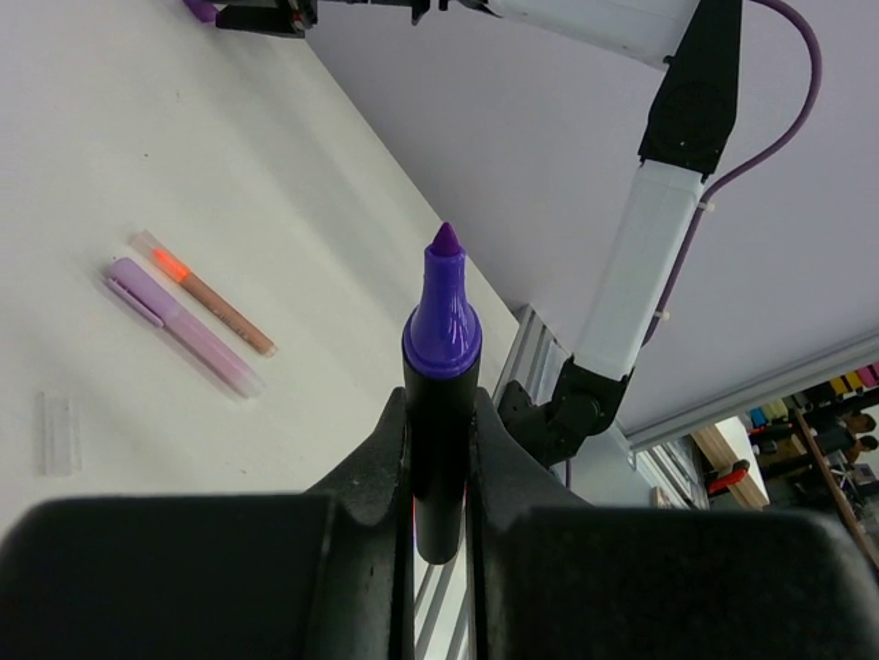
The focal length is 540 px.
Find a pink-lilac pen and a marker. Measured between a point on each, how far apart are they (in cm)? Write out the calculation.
Pink-lilac pen: pixel (129, 281), depth ≈ 32.2 cm
Marker: pixel (444, 330), depth ≈ 10.3 cm
Gap in the image plane ≈ 19.3 cm
Depth gap = 32.2 - 10.3 = 21.9 cm
Straight-line distance = √(gap in the image plane² + depth gap²) = √(19.3² + 21.9²) = 29.2 cm
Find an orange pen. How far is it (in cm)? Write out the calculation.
Position in the image: (144, 241)
Edges: (135, 235), (274, 351)
Size in pixels = √((274 - 135)² + (351 - 235)²) = 181 px
Real size ≈ 12.0 cm
Distance from the camera = focal length × real size / size in pixels = 540 × 12.0 / 181 = 35.8 cm
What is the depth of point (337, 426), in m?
0.418
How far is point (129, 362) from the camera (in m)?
0.315
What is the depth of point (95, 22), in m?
0.420
